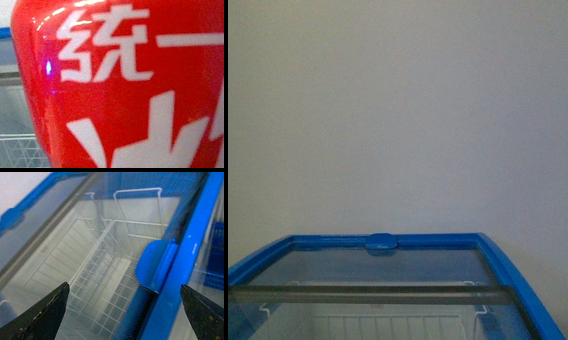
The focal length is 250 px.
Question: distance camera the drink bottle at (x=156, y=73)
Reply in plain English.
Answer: Along the camera's viewing axis, the drink bottle at (x=156, y=73) is 0.057 meters out.

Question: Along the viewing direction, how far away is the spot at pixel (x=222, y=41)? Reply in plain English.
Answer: Along the camera's viewing axis, the spot at pixel (x=222, y=41) is 0.058 meters out.

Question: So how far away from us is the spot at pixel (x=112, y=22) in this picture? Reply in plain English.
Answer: The depth of the spot at pixel (x=112, y=22) is 0.055 meters.

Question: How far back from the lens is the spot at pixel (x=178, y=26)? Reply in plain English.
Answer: The spot at pixel (x=178, y=26) lies at roughly 0.056 meters from the camera.

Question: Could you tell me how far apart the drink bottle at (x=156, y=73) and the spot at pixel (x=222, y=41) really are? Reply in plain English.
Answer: The segment joining the drink bottle at (x=156, y=73) and the spot at pixel (x=222, y=41) has a length of 0.018 meters.

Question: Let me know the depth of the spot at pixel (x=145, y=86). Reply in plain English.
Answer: The spot at pixel (x=145, y=86) lies at roughly 0.057 meters from the camera.

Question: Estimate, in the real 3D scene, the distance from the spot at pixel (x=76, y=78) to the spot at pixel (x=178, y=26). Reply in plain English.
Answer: The distance of the spot at pixel (x=76, y=78) from the spot at pixel (x=178, y=26) is about 0.027 meters.

